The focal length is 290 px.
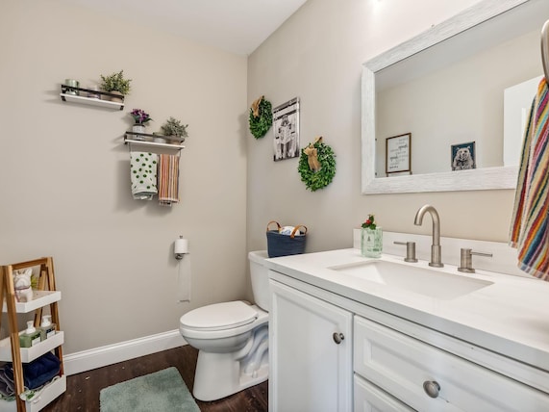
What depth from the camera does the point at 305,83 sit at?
1886 mm

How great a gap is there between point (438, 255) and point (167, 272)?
1.91 m

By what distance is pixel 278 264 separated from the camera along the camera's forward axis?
3.71 ft

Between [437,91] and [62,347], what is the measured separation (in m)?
2.56

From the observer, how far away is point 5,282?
1497mm

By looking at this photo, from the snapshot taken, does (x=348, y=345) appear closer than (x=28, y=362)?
Yes

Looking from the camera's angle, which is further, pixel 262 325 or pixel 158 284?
pixel 158 284

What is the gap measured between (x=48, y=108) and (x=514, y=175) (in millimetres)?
2492

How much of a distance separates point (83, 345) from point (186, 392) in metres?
0.84

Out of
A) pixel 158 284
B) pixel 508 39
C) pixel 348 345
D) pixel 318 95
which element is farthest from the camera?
pixel 158 284

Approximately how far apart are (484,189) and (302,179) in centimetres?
97

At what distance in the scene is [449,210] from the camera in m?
1.14

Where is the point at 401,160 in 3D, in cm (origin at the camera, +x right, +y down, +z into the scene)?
(59, -21, 132)

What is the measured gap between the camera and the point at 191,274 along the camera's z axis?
92.2 inches

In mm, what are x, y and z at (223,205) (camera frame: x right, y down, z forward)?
(-448, -4, 2508)

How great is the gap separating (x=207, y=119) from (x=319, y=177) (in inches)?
49.1

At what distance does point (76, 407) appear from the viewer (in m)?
1.58

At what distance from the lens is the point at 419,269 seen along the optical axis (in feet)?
3.49

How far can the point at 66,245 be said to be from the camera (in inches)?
75.2

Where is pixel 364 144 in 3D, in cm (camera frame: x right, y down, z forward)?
(46, -31, 146)

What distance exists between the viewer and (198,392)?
1634 mm

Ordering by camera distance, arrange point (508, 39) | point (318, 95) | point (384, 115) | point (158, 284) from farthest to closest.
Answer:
point (158, 284) → point (318, 95) → point (384, 115) → point (508, 39)

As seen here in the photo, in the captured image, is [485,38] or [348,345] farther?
[485,38]
